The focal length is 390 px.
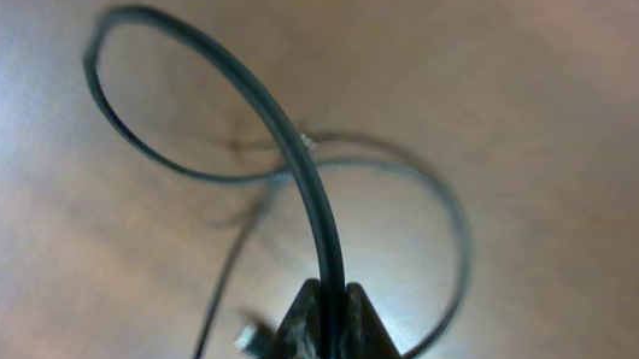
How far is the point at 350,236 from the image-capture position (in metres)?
0.295

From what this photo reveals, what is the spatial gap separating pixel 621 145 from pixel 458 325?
0.599 ft

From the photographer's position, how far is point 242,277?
1.005 feet

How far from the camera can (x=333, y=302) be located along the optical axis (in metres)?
0.086

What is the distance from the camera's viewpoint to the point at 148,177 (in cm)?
28.9

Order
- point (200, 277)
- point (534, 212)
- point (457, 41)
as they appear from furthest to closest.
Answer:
point (200, 277), point (534, 212), point (457, 41)

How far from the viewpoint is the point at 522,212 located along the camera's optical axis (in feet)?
0.939

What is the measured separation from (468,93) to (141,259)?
0.270 metres

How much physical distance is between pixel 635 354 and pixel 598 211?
0.134m

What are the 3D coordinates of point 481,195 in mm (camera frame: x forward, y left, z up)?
(284, -120, -12)

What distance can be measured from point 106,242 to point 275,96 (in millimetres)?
169

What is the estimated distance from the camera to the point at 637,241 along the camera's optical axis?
289mm

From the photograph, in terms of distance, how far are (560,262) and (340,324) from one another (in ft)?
0.921

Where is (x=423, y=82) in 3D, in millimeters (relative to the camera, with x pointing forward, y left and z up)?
(265, -72, 67)

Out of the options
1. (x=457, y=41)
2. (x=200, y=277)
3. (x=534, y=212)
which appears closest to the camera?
(x=457, y=41)

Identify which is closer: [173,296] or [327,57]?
[327,57]

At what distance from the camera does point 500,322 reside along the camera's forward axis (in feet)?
1.015

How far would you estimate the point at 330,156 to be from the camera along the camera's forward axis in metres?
0.280

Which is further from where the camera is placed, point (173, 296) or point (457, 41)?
point (173, 296)

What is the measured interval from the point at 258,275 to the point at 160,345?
10.2 cm

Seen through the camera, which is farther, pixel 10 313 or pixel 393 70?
pixel 10 313

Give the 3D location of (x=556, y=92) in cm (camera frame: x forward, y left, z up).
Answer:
(26.3, -16.6, 6.1)

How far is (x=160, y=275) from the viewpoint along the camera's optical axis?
0.308 m
